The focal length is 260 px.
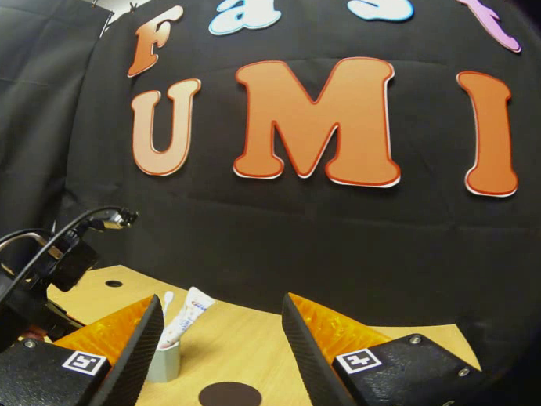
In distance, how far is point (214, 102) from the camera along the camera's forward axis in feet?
1.87

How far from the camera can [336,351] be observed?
0.09 metres

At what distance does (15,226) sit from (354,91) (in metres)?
1.09

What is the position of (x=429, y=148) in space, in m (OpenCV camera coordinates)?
(0.318, -0.111, 0.407)

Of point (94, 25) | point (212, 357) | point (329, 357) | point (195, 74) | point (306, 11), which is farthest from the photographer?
point (94, 25)

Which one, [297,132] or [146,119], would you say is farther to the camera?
[146,119]

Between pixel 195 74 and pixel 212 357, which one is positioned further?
pixel 195 74

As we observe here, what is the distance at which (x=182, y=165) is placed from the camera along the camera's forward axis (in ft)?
2.04

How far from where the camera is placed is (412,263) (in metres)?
0.45

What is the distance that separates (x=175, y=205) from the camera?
0.64 meters

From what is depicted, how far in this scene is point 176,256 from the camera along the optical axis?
65.8 cm

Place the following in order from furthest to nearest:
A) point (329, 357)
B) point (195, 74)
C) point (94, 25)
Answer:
point (94, 25) > point (195, 74) > point (329, 357)

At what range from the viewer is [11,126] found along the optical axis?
44.9 cm

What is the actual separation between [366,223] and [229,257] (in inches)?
13.06

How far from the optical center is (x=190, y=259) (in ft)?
2.11

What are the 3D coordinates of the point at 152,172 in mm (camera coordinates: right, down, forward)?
(-340, -99, 663)

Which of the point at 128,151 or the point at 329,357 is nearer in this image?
the point at 329,357

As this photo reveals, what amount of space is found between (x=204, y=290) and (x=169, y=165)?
0.41 metres

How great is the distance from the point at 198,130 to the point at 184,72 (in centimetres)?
22.7

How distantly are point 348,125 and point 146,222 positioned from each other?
0.62 meters

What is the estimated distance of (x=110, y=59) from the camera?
0.70 metres

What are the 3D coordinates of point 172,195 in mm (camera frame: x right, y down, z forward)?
(-265, -22, 644)

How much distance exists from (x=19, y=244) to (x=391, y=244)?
3.608 feet
